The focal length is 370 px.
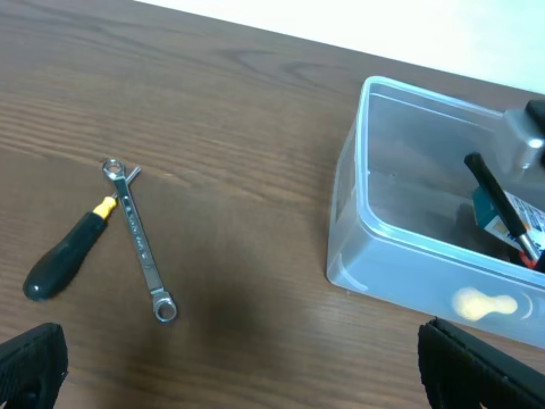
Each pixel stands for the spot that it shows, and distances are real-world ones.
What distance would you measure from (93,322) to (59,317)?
0.077ft

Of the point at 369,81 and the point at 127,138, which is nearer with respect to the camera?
the point at 369,81

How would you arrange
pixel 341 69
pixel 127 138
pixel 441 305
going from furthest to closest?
pixel 341 69
pixel 127 138
pixel 441 305

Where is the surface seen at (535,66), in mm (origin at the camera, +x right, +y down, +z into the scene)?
(416, -219, 614)

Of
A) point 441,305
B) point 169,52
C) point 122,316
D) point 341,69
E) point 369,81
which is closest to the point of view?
point 122,316

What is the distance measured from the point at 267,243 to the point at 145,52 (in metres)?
0.318

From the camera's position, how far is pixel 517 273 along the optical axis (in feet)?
0.787

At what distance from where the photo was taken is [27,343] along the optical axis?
0.077 m

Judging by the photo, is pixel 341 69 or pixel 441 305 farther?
pixel 341 69

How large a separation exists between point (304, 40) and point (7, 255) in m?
0.507

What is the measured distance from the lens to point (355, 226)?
0.247 m

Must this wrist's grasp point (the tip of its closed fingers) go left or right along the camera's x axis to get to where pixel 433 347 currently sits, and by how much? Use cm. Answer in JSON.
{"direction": "right", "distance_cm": 4.6}

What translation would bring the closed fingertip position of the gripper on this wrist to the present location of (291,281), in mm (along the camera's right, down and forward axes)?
(23, 30, 215)

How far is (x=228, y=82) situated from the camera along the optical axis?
1.541ft

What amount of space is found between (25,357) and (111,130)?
0.333 metres

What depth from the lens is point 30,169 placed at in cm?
31.5

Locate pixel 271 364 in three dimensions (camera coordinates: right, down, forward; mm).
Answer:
(-1, 114, 263)

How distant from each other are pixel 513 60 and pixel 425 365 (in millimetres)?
673

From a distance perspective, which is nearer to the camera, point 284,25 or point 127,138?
point 127,138

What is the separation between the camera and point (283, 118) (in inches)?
17.61

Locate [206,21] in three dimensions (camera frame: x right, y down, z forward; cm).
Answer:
(-10.3, -28.2, 55.9)

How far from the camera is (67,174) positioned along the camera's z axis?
321 millimetres

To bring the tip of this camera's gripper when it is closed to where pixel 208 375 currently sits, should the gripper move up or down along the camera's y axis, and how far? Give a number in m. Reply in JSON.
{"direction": "down", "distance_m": 0.083}

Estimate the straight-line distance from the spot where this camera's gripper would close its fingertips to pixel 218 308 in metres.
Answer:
0.192

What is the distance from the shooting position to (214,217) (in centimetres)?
33.1

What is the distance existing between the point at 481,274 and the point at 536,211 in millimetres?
181

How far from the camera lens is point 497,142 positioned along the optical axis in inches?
8.48
